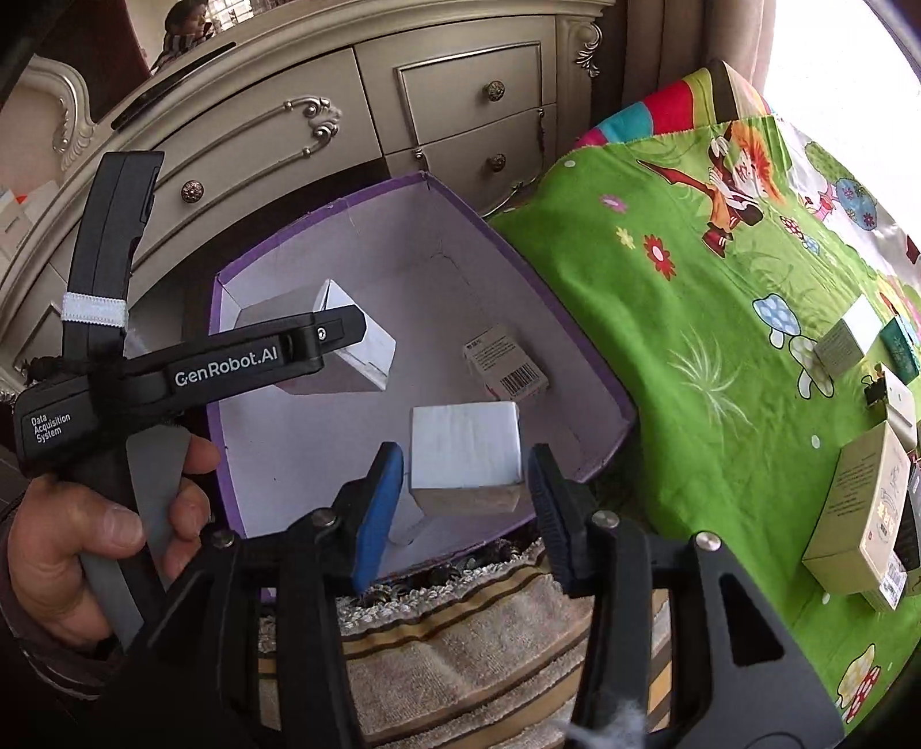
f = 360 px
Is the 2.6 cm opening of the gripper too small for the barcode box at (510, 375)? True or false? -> True
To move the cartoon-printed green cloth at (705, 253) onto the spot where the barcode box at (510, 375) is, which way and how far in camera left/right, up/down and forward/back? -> Left by 16.0 cm, then down by 9.9 cm, then forward by 4.5 cm
